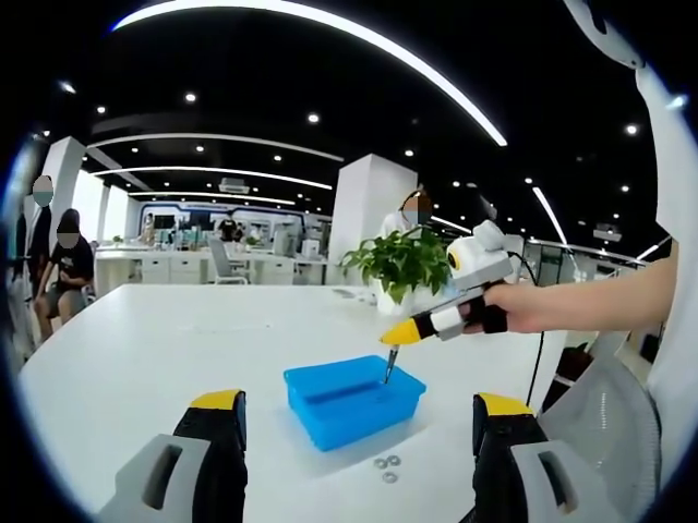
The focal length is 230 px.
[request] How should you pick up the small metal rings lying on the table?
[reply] Pinch them one at a time by their outer edges with a gentle, precise grip, since they are small and flat.
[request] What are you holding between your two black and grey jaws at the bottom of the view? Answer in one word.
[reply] Nothing
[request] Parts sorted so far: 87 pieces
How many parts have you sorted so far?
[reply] 87 pieces
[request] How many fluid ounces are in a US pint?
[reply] There are 16 US fluid ounces in a US pint.
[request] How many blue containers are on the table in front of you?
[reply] Just one
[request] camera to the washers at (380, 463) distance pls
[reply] 0.20 metres
